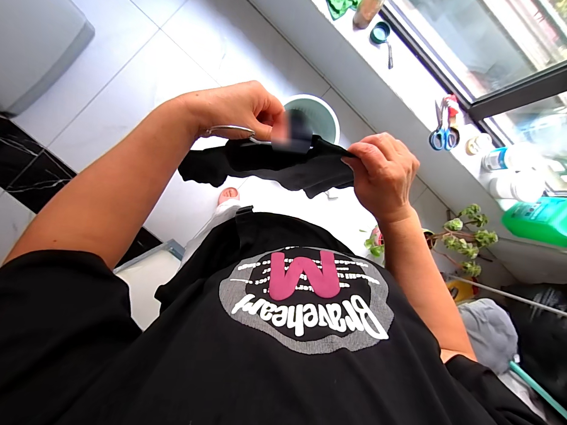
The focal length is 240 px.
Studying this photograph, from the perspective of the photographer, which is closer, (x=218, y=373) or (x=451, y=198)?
(x=218, y=373)

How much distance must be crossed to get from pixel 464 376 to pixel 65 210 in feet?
1.256

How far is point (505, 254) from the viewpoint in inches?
53.62

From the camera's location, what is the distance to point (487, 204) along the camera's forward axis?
1.130 m

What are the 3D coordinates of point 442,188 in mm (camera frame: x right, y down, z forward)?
(839, -126, 1280)

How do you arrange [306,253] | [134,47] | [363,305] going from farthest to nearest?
1. [134,47]
2. [306,253]
3. [363,305]

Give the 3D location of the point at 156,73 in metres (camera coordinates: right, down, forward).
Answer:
(-0.604, -0.663, 1.156)

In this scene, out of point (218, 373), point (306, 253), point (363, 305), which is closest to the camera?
point (218, 373)

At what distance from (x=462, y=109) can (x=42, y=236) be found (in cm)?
136.3

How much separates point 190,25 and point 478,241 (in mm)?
1655

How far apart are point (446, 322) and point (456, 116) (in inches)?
41.69

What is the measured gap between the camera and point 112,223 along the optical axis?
0.234 meters

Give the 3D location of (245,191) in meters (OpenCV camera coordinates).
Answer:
(-0.192, -0.109, 1.241)

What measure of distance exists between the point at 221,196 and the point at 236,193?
77 mm

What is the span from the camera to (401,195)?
30.7 centimetres

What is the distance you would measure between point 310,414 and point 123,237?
0.774 feet

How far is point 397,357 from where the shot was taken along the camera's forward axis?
0.597 ft

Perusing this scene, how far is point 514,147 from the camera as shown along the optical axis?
3.428 feet

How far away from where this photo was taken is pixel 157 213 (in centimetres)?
119.9

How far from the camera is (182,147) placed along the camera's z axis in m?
0.263

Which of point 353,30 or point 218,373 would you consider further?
point 353,30

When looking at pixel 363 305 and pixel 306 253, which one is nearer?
pixel 363 305

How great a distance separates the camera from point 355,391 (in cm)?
14.8
